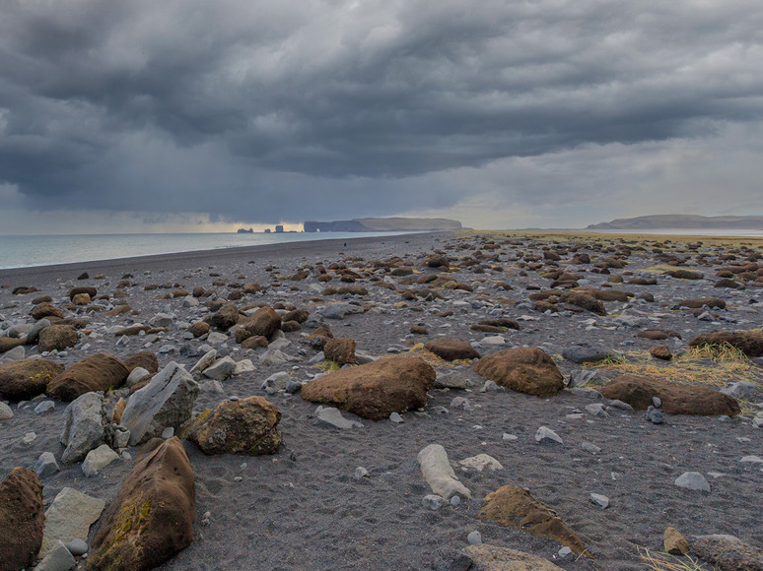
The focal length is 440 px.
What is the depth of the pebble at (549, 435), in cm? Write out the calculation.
Edges: (534, 437), (563, 441)
Physical size: about 28.8 cm
Apparent size = sqrt((563 - 534)^2 + (441 - 437)^2) = 29 px
Distance = focal length * physical size / apparent size = 440 * 28.8 / 29 = 437.0 cm
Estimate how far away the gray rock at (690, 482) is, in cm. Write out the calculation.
Edges: (674, 482), (709, 486)
Physical size: about 28.2 cm
Apparent size = sqrt((709 - 674)^2 + (486 - 482)^2) = 35 px
Distance = focal length * physical size / apparent size = 440 * 28.2 / 35 = 354.5 cm
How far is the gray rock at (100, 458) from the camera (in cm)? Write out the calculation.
Edges: (82, 471), (111, 448)
Physical size: about 33.9 cm
Apparent size = sqrt((111 - 82)^2 + (471 - 448)^2) = 37 px
Distance = focal length * physical size / apparent size = 440 * 33.9 / 37 = 403.1 cm
